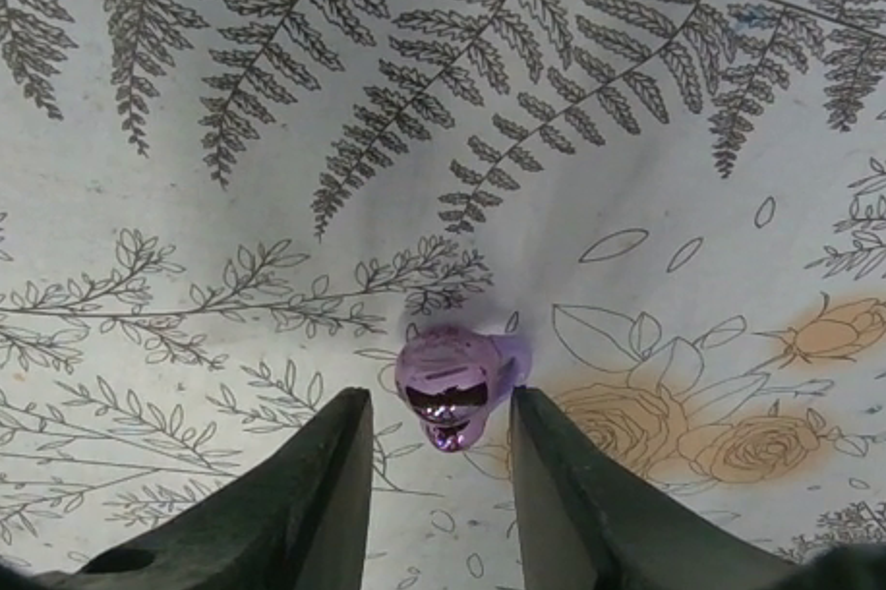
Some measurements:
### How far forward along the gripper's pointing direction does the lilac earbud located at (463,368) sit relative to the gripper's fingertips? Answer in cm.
Approx. 0.7 centimetres.

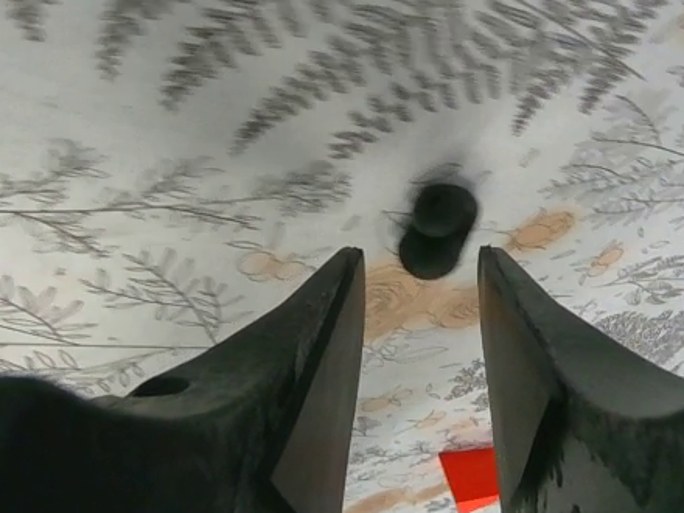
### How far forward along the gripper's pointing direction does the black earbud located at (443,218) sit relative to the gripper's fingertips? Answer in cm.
Approx. 2.2 centimetres.

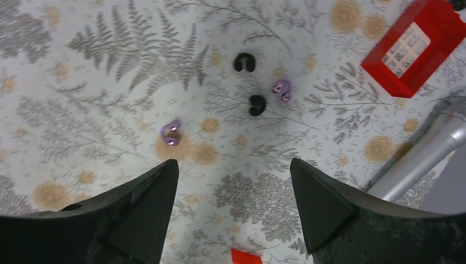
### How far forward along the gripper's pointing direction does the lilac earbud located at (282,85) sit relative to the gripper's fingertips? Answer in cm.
Approx. 14.8 centimetres.

